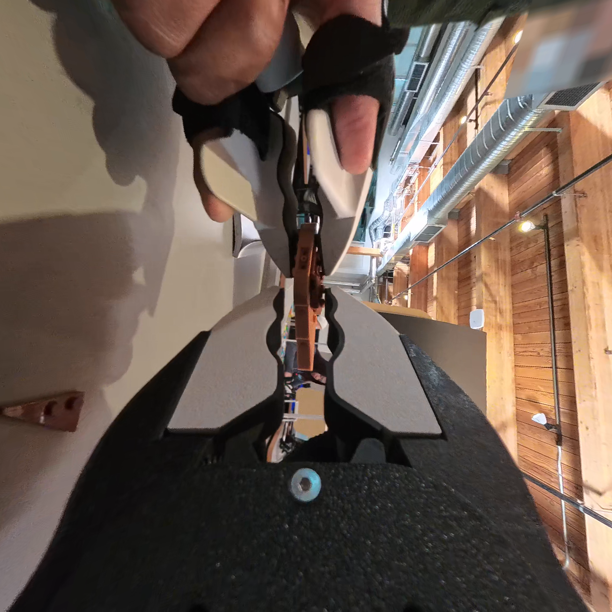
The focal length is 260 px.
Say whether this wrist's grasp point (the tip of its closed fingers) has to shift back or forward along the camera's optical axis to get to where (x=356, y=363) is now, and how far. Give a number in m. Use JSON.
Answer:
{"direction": "back", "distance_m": 0.062}

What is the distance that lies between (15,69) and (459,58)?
19.971ft

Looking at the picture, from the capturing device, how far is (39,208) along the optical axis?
3.21 inches

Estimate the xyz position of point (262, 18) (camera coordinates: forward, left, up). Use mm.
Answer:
(75, 13, 84)

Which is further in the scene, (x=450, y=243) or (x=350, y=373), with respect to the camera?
(x=450, y=243)

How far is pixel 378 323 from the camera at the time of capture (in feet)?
0.332

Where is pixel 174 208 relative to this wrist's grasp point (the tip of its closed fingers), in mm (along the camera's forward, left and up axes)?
(10, 79, 50)

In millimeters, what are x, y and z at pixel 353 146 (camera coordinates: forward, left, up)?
(100, -19, 62)

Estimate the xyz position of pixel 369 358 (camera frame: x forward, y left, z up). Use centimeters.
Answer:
(8.5, -2.1, -1.7)

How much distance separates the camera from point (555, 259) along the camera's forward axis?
2802mm

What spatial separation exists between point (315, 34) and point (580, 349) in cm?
302.9

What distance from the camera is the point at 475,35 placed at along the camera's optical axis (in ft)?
11.962

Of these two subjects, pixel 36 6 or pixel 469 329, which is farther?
pixel 469 329

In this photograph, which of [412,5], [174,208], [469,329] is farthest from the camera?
[469,329]

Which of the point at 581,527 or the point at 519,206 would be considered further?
the point at 519,206

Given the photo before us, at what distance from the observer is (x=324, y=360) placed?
71.3 cm

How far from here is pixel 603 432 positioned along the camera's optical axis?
1893 millimetres

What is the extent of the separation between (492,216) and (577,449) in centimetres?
281.1

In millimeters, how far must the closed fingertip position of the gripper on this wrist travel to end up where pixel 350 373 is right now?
73

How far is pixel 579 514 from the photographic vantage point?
2239 millimetres

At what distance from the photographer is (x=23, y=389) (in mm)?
82

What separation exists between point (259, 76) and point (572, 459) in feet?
12.138

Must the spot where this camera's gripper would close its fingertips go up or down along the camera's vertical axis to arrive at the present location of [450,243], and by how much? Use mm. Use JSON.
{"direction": "up", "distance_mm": 1146}

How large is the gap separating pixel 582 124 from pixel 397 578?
12.601 feet

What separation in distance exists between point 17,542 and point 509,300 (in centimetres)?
426.7

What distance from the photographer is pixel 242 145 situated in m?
0.114

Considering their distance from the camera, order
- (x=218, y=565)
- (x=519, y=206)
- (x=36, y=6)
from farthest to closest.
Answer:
1. (x=519, y=206)
2. (x=36, y=6)
3. (x=218, y=565)
